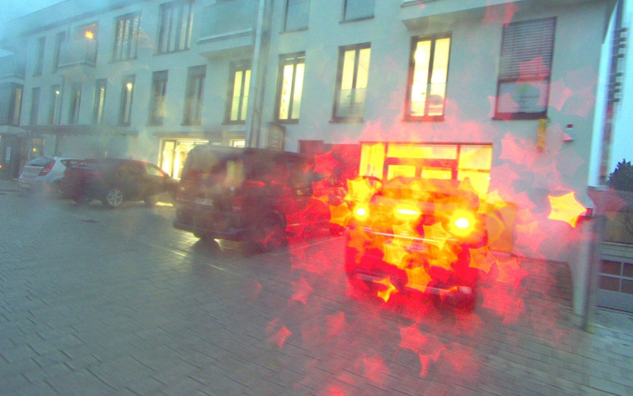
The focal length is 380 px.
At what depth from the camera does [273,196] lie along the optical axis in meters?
7.46

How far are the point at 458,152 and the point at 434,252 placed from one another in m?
6.84

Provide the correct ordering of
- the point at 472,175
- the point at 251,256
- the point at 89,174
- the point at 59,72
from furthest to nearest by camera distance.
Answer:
the point at 59,72 > the point at 89,174 > the point at 472,175 > the point at 251,256

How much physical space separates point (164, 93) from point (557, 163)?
52.5ft

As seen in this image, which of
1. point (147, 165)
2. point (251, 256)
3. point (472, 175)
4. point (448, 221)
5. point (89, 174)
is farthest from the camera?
point (147, 165)

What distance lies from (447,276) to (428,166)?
270 inches

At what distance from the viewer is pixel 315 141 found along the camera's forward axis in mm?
13061

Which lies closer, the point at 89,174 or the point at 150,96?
the point at 89,174

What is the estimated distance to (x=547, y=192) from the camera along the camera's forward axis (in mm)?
9345

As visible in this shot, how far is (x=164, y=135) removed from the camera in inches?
669

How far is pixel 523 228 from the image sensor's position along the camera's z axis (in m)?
9.56

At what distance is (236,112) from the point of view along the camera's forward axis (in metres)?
15.2

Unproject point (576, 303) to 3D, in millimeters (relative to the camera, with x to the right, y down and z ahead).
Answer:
(3832, 1494, 5626)

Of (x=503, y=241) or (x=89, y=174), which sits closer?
(x=503, y=241)

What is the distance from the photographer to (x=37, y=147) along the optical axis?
952 inches

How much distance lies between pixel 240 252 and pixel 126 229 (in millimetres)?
3183

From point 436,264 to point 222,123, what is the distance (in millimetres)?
12355

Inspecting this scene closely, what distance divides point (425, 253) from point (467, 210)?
743 mm

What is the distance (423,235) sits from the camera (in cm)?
475

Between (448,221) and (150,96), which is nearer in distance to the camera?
(448,221)

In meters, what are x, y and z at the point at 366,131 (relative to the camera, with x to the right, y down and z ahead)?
(1.55, -2.01, 12.02)

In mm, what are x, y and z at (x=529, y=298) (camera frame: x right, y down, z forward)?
(3262, 1485, 5861)

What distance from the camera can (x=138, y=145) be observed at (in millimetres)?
18330
